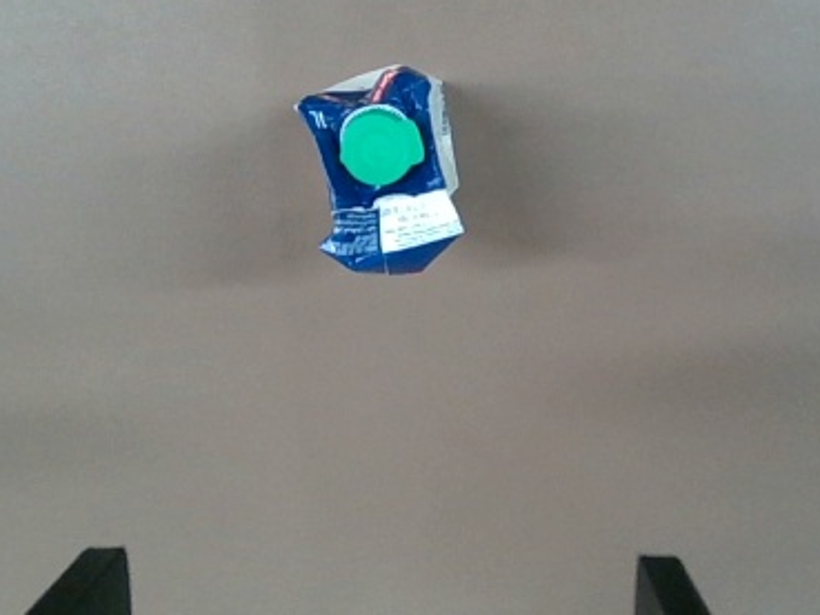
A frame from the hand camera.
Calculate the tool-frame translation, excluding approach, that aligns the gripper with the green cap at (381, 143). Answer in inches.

Left: 0.6 in and up: 3.4 in

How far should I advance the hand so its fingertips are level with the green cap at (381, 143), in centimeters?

Approx. 20.7 cm

